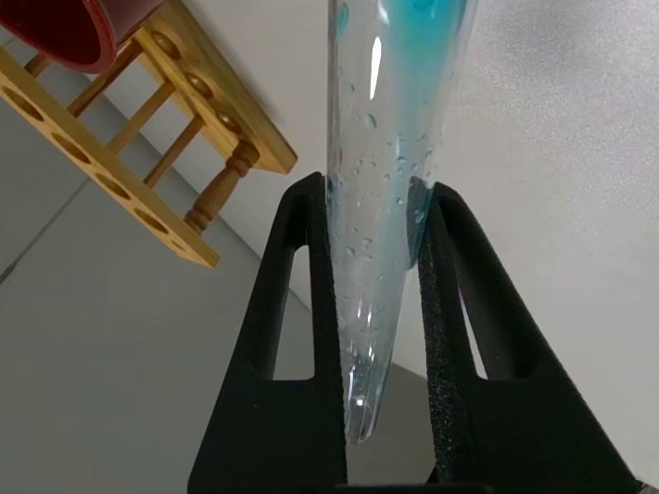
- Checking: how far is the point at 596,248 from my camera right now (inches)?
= 10.4
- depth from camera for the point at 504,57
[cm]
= 19.7
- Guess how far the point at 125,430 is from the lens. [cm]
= 60.1
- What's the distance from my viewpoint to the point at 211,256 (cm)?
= 33.8
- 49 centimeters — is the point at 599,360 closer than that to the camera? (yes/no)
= Yes.
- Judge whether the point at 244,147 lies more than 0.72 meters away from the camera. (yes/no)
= No.
